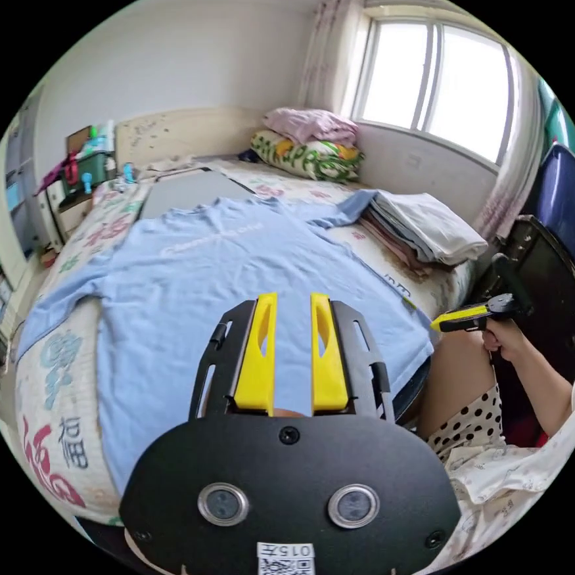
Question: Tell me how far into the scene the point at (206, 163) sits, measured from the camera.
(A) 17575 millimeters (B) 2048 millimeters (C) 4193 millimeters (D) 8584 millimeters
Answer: (B)

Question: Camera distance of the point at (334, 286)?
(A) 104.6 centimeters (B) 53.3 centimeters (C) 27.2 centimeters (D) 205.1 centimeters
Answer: (B)

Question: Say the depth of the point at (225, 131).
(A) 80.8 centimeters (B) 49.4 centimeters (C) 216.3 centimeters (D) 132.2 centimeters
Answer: (C)

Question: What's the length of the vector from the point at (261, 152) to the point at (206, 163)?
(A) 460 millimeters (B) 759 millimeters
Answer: (B)

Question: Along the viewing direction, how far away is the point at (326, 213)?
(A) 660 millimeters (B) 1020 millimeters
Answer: (B)

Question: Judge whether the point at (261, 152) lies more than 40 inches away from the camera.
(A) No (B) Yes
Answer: (B)

